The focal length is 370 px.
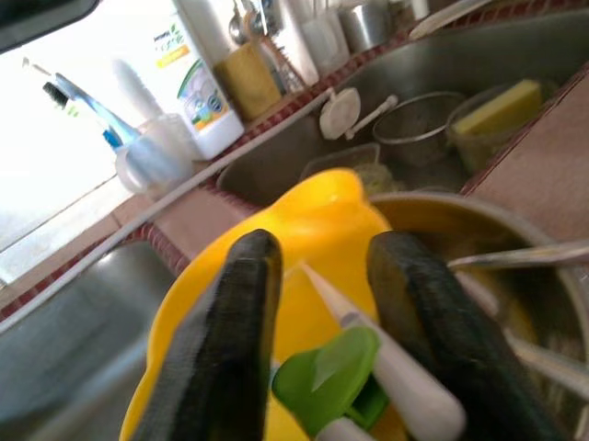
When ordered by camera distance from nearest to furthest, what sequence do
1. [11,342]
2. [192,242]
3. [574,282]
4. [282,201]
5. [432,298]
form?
[432,298]
[574,282]
[282,201]
[192,242]
[11,342]

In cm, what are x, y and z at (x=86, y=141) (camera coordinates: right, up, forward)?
(-27.0, 9.9, 47.5)

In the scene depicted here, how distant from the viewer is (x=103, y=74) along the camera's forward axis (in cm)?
46.4

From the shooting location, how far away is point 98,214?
499 mm

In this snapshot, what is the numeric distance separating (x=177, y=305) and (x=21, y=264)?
16.26 inches

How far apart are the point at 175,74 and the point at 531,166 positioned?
38.6cm

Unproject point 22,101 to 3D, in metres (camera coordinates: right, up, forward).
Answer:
(-0.320, 0.136, 0.430)

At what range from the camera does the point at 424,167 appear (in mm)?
514

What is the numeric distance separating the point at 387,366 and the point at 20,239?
53.5cm

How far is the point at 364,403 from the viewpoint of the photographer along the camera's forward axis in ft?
0.229

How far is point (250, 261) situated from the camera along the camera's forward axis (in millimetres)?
80

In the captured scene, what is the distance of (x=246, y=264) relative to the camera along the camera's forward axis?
0.258 feet

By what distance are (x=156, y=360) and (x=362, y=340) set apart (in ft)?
0.339

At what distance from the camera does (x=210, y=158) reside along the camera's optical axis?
482 millimetres

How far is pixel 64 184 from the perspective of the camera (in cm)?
47.3

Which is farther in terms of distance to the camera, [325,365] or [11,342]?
[11,342]

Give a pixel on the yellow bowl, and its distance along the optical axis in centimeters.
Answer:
(312, 207), 19.7 centimeters

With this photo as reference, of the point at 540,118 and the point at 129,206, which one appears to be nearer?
the point at 540,118
